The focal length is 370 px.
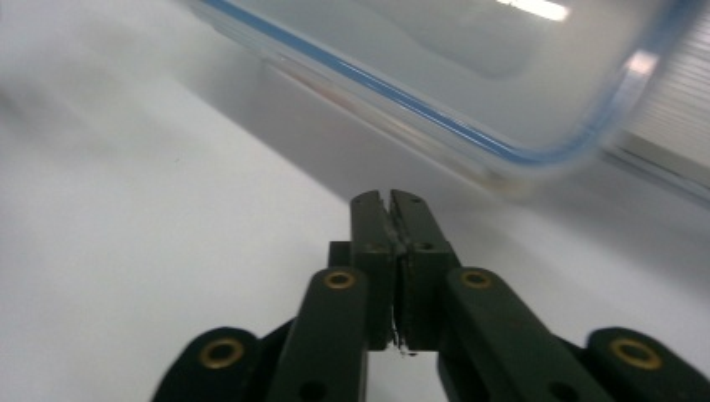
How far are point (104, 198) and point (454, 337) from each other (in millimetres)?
189

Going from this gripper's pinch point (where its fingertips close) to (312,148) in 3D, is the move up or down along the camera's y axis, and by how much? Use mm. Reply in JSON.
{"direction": "up", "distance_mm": 34}

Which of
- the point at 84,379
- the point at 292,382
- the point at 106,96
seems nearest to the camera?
the point at 292,382

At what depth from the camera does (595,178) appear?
162mm

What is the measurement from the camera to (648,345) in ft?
0.187

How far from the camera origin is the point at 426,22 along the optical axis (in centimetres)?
20.8

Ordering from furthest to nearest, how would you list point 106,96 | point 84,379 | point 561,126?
point 106,96 > point 561,126 > point 84,379

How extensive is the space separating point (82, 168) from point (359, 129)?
0.152m

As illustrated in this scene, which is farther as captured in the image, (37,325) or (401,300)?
(37,325)

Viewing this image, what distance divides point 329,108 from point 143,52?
143mm

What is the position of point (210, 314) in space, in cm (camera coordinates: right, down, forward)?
(-6.0, 4.7, 15.0)

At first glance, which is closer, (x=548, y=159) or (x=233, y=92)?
(x=548, y=159)

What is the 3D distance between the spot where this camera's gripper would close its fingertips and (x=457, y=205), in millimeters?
64

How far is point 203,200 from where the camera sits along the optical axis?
179mm

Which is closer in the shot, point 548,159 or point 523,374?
point 523,374

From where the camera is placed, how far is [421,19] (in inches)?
8.23

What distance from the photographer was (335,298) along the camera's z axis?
0.066m

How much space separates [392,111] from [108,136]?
162mm

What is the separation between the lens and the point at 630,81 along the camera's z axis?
0.169 metres

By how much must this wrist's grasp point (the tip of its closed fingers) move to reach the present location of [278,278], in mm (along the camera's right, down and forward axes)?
(-41, 27, 43)

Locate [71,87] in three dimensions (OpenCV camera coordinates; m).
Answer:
(-0.181, -0.072, 0.231)

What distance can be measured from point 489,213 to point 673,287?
0.233ft

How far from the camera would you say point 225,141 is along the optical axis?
0.646ft

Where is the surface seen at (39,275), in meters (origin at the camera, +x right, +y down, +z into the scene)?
(-0.146, 0.035, 0.167)

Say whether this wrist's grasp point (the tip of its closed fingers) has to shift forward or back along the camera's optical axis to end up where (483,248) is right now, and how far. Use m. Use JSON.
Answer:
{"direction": "forward", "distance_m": 0.040}

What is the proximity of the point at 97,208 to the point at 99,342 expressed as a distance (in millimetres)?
69

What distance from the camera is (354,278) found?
71 millimetres
